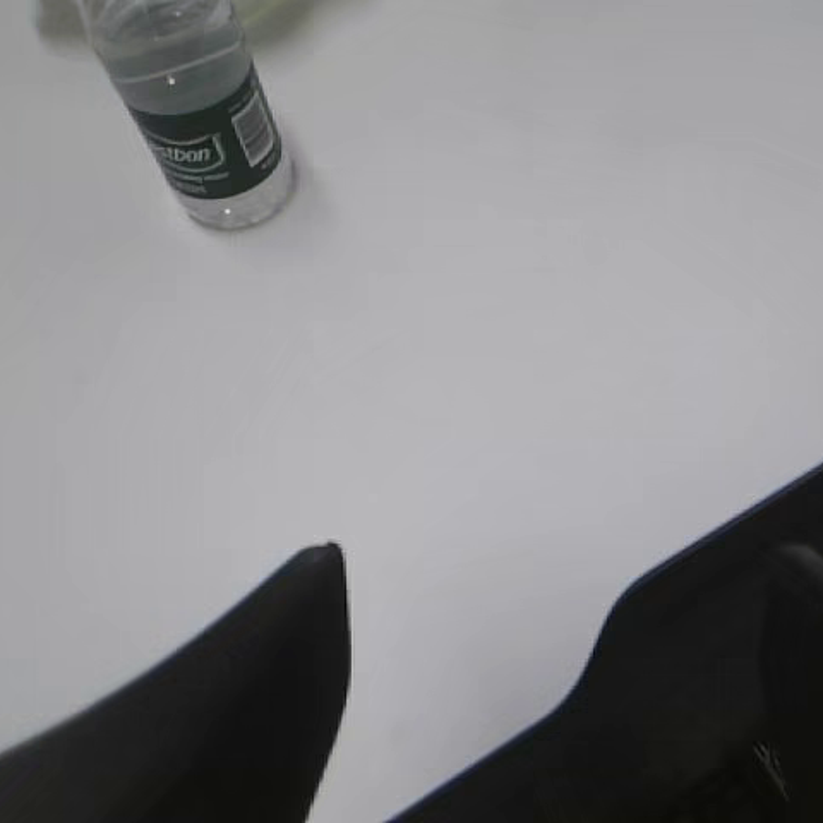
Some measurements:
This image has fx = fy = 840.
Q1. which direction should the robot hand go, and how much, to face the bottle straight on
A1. 14.8 centimetres left and 7.4 centimetres up

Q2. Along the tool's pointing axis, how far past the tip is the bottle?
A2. Approx. 26.7 centimetres

